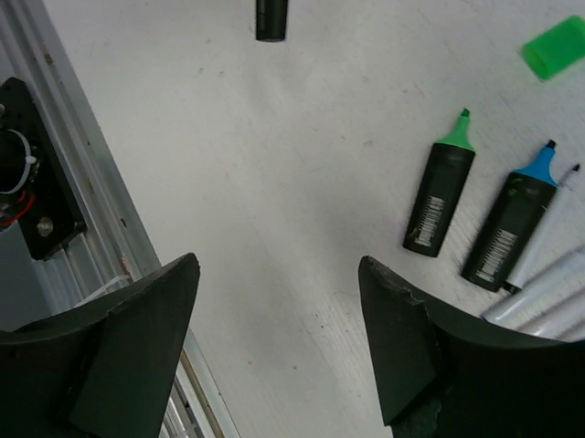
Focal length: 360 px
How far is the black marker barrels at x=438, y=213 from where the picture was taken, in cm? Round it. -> 23 centimeters
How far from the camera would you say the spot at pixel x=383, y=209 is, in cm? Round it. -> 26 centimeters
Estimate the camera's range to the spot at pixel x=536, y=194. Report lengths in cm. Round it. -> 21 centimeters
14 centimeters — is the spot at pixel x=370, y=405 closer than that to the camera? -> no
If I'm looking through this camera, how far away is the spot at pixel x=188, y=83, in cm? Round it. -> 32 centimeters
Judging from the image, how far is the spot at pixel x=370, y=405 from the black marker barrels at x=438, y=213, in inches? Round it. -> 6 inches
